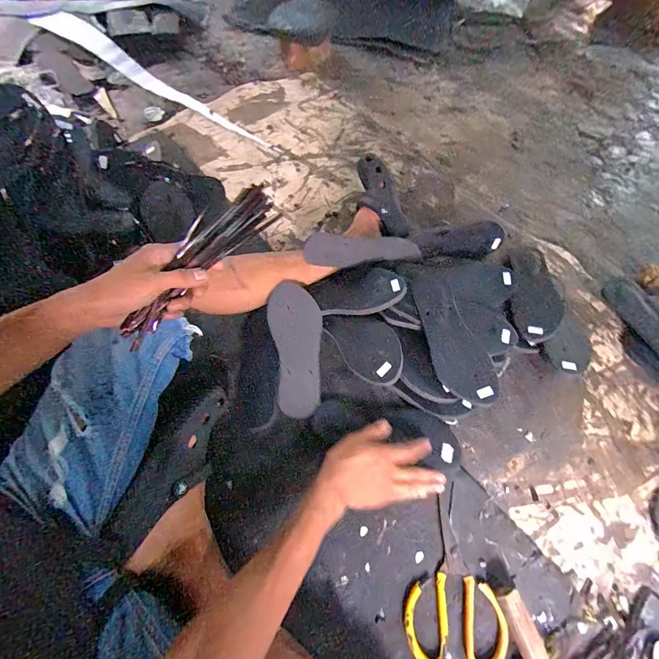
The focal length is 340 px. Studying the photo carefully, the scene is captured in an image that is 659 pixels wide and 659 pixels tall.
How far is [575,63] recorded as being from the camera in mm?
1186

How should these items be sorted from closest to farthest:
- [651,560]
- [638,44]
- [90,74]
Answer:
[651,560] < [90,74] < [638,44]

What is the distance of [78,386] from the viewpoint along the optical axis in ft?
1.445

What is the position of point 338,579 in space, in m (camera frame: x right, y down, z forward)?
(0.014, 0.355, 0.470)

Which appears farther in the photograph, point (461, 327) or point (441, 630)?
point (461, 327)

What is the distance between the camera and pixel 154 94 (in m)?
0.984

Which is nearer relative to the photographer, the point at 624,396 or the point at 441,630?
the point at 441,630

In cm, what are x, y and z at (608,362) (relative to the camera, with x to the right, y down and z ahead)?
(54.0, 6.6, 64.4)

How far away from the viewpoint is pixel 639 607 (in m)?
0.455

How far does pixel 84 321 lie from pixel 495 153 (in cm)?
110.9

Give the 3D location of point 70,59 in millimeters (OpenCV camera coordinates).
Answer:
(-770, -801, 1051)

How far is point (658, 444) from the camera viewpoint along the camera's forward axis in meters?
0.575

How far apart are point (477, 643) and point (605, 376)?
0.502 m

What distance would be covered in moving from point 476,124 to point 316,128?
0.517m

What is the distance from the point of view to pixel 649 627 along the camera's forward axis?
44.3cm

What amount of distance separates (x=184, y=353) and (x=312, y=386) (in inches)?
8.43

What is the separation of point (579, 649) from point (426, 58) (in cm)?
146.8

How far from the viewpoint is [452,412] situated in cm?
58.3

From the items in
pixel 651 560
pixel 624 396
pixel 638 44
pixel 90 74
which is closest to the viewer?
pixel 651 560

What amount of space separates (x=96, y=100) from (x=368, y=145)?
76.4 cm

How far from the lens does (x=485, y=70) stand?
116.6cm

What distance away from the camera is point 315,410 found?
1.888 feet

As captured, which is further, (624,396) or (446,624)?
(624,396)
